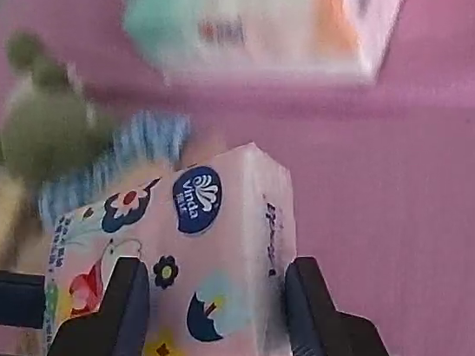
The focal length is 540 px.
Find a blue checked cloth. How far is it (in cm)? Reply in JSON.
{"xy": [149, 135], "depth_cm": 24.2}
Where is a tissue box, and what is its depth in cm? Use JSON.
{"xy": [212, 233], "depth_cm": 11.9}
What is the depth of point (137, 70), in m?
0.325
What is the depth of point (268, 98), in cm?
25.2
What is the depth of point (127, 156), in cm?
23.9
